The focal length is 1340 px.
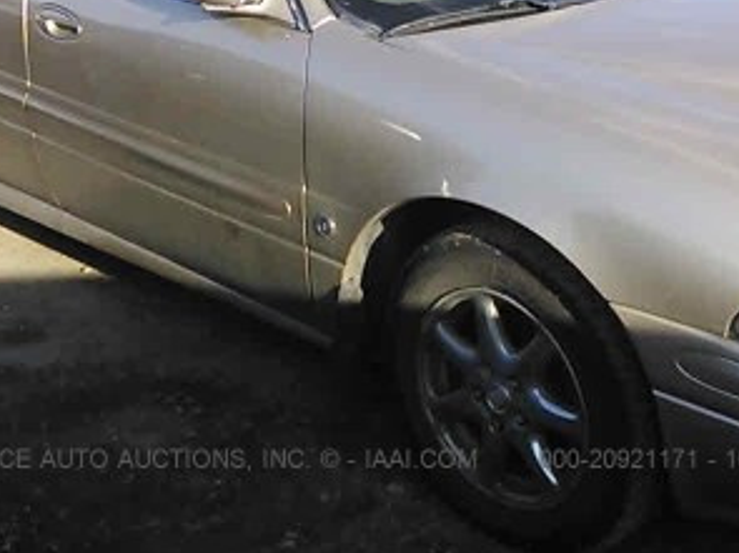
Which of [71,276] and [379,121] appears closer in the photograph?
[379,121]

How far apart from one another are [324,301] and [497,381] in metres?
0.53

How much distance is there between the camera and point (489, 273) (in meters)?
2.70

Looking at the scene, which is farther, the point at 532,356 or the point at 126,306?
the point at 126,306

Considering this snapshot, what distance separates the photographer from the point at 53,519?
10.5ft

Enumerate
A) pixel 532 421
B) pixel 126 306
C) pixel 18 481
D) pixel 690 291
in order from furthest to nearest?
pixel 126 306
pixel 18 481
pixel 532 421
pixel 690 291

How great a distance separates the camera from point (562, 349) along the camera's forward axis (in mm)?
2613

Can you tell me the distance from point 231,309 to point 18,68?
95 centimetres

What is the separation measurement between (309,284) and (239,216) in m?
0.26

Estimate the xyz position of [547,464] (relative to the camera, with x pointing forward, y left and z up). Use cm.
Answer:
(279, -37, -39)

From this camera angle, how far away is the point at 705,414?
2404 millimetres

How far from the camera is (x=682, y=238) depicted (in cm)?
236

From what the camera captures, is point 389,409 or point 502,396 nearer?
point 502,396

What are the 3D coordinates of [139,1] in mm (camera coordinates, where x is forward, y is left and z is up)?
(3431, 582, 701)

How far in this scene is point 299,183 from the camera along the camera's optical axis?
307 cm

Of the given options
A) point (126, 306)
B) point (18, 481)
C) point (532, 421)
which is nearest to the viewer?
point (532, 421)

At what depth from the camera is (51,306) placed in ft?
14.0

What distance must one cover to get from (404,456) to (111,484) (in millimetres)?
699

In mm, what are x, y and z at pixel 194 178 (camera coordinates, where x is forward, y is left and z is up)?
(3368, 430, 244)

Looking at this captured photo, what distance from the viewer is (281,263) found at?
3229 mm

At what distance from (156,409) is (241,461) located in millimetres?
376

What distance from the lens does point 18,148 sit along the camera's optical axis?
13.2 feet

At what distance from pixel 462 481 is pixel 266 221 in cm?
77
